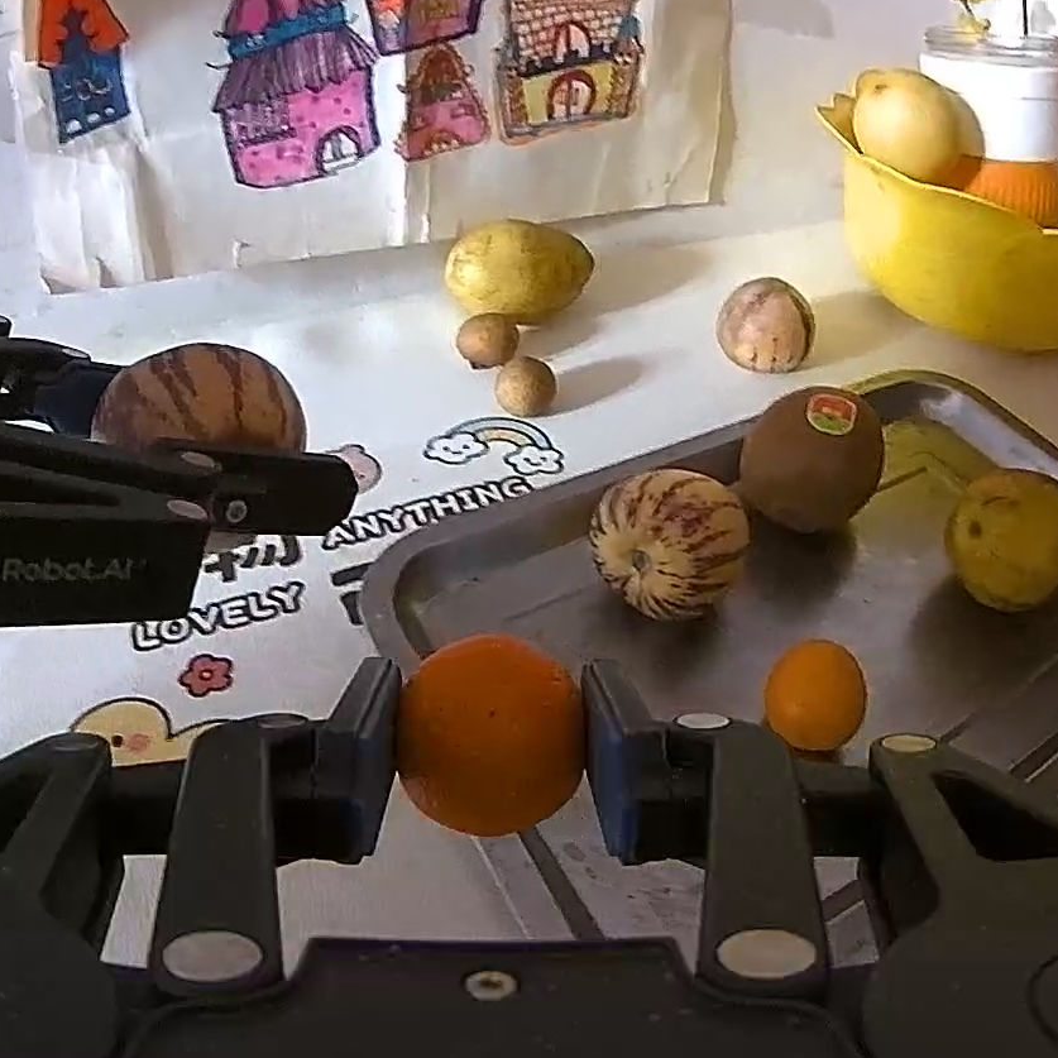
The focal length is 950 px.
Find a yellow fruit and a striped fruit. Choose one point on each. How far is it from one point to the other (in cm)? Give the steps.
Yellow fruit: pixel (1018, 535), depth ≈ 29.2 cm
Striped fruit: pixel (666, 535), depth ≈ 30.2 cm
Offset across the image ≈ 12.7 cm
Depth offset = 30.2 − 29.2 = 1.0 cm
Distance = √(offset across the image² + depth offset²) = √(12.7² + 1.0²) = 12.7 cm
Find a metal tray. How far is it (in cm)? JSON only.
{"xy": [1045, 689], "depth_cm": 29.0}
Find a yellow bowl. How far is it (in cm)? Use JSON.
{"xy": [954, 261], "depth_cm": 41.6}
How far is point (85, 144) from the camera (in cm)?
40.3
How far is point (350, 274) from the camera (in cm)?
49.1
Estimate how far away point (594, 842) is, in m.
0.263
